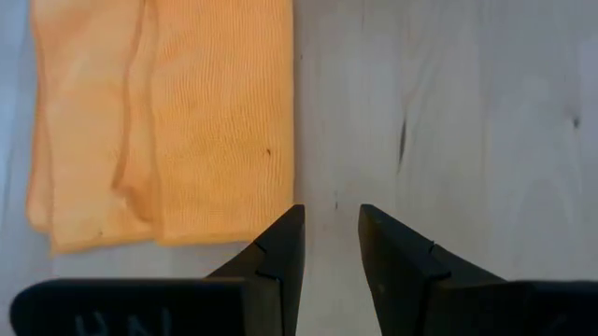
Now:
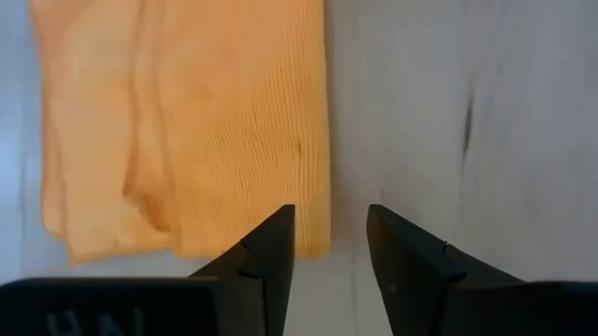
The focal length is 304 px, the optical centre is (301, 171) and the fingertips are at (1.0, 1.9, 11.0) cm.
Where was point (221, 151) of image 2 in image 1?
[203, 154]
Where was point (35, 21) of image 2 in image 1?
[36, 29]
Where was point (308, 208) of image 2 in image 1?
[274, 203]
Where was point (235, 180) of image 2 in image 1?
[214, 178]
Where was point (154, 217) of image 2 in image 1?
[139, 209]
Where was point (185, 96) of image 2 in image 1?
[174, 106]
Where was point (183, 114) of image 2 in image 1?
[171, 118]
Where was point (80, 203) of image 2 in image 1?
[68, 196]
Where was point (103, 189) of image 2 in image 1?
[92, 183]
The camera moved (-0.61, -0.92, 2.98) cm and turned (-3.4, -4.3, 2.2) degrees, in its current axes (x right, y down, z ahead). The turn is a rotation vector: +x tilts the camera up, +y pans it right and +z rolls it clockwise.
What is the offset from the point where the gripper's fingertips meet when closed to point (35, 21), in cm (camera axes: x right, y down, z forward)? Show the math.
In image 1: (36, 29)
Lens distortion: small
Corrected for the turn = (36, 29) rotated by (3.4, 4.3, -2.2) degrees = (62, 26)
Disparity in x = 62 - 35 = 27 px
Pixels from centre = 62 - 301 = -239 px
Depth = (focal length * move right - pixels from centre * move ahead) / disparity = (304 * (-0.61) - (-239) * 2.98) / 27 = (-185.44 - (-712.22)) / 27 = 526.78 / 27 = 19.5 cm
Right of the camera: about -17.3 cm
Down from the camera: about -9.8 cm
From the fingertips = (right, down, depth) - fingertips = (-17.3, -9.8, 19.5) - (1.0, 1.9, 11.0) = (-18.3, -11.7, 8.5) cm
If I closed now, would that point be between the fingertips? no
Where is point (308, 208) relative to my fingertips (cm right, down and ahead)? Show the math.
In image 1: (274, 203)
Lens distortion: small
Corrected for the turn = (274, 203) rotated by (3.4, 4.3, -2.2) degrees = (298, 185)
Disparity in y = 185 - 208 = -23 px
Pixels from centre = 185 - 171 = 14 px
Depth = (focal length * move down - pixels from centre * move ahead) / disparity = (304 * (-0.92) - 14 * 2.98) / (-23) = (-279.68 - 41.72) / (-23) = -321.4 / (-23) = 14.0 cm
Right of the camera = (x - centre x) * depth / focal length = (308 - 301) * 14.0 / 304 = 0.3 cm
Down from the camera = (y - centre y) * depth / focal length = (208 - 171) * 14.0 / 304 = 1.7 cm
From the fingertips = (right, down, depth) - fingertips = (0.3, 1.7, 14.0) - (1.0, 1.9, 11.0) = (-0.7, -0.2, 3.0) cm
If I closed now, would that point be between the fingertips? no
